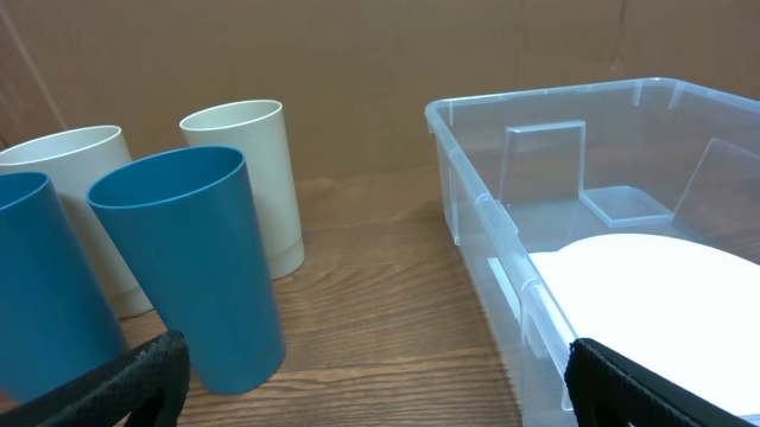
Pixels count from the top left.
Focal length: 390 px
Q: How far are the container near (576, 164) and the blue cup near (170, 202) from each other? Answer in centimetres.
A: 43
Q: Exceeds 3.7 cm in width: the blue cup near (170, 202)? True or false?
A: true
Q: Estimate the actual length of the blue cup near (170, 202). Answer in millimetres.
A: 177
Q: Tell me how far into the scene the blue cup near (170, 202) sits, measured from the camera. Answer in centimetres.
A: 20
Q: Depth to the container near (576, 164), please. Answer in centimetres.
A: 45
